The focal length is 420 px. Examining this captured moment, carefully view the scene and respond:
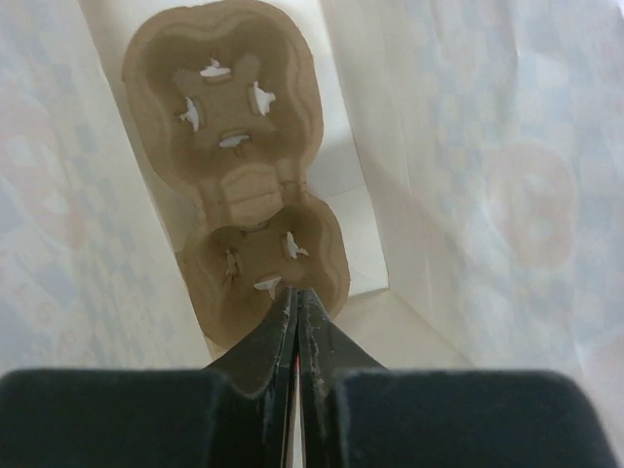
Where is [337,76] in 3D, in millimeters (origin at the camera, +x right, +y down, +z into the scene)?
(18, -112, 301)

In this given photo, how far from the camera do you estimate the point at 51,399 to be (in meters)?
0.031

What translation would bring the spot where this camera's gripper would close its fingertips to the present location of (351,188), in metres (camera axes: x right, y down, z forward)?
(0.035, -0.055, 0.179)

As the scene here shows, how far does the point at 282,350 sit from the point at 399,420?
0.197 feet

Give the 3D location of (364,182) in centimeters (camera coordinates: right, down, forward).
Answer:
(4.0, -4.0, 33.0)

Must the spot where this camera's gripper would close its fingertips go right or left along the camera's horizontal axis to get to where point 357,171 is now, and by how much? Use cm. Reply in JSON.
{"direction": "right", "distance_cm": 4.0}

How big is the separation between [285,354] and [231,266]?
0.692ft

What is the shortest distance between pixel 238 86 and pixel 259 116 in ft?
0.075

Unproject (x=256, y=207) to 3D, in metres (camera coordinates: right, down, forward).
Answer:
(-0.036, -0.017, 0.273)

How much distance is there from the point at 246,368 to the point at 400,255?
25.7 centimetres

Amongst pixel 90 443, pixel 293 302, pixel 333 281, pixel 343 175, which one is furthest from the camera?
pixel 343 175

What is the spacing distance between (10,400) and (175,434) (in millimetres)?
13

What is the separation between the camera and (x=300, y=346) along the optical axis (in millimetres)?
93

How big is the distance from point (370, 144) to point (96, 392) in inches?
11.29

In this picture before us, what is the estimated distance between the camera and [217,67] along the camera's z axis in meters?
0.258

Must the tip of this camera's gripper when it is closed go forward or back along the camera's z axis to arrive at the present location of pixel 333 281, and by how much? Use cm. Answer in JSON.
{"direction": "forward", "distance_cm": 15.4}

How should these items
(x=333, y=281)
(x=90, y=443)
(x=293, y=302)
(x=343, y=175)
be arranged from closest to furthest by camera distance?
1. (x=90, y=443)
2. (x=293, y=302)
3. (x=333, y=281)
4. (x=343, y=175)

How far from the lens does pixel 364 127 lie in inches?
11.78

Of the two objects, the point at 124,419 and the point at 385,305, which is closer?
the point at 124,419

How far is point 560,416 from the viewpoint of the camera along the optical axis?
31mm

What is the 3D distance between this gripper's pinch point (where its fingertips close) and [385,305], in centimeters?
20.7

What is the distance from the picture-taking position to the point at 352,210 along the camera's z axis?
332 mm

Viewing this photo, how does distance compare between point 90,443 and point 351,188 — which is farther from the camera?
point 351,188

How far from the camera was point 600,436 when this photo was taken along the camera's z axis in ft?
0.102

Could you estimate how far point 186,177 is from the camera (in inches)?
10.04

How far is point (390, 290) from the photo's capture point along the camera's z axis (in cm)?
35.1
